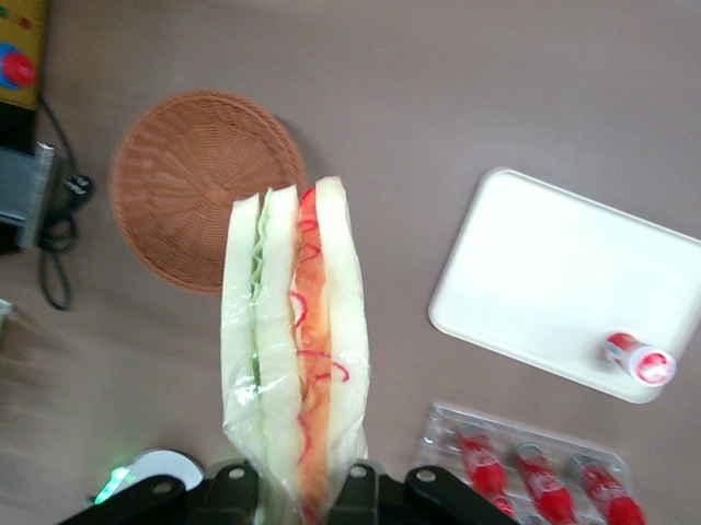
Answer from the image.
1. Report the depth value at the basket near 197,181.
64.3 centimetres
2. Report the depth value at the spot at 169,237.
65.9 centimetres
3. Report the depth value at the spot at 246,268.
15.5 centimetres
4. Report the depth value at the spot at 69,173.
66.1 centimetres
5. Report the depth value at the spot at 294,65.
62.1 centimetres
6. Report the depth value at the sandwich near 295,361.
13.1 centimetres
